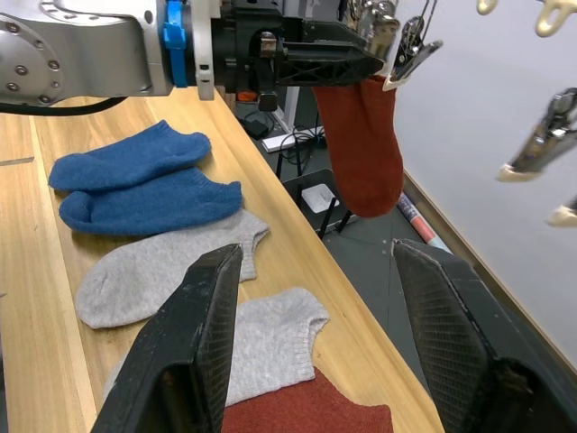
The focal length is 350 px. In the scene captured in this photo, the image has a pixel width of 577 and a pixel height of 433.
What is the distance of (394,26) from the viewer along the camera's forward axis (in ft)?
0.723

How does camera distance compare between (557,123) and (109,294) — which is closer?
(557,123)

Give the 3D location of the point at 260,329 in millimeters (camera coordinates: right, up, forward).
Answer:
(-27, -101, 304)

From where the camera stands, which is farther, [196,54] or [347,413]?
[347,413]

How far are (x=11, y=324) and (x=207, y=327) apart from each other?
332 millimetres

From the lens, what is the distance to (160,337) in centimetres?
6.1

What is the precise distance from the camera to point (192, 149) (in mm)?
436

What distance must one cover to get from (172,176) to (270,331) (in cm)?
22.1

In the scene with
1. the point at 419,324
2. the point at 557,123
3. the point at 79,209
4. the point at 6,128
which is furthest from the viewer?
the point at 6,128

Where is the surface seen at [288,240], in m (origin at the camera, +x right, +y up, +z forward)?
(-0.002, -0.028, 0.372)

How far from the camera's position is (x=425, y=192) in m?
1.234

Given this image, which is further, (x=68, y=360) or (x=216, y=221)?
(x=216, y=221)

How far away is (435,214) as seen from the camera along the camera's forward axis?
1.175m

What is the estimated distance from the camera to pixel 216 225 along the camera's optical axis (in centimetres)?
37.3

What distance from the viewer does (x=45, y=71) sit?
0.201 m

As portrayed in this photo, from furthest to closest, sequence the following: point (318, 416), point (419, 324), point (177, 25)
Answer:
point (318, 416), point (177, 25), point (419, 324)

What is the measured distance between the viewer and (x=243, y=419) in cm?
26.1

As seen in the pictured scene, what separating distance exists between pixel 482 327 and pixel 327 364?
10.08 inches

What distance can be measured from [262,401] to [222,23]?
270mm

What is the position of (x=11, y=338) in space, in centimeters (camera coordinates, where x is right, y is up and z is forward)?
(-23.5, -10.5, 28.8)

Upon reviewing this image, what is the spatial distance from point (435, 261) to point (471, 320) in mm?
19

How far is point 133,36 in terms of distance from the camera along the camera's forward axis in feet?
0.674

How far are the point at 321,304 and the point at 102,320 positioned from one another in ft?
0.625
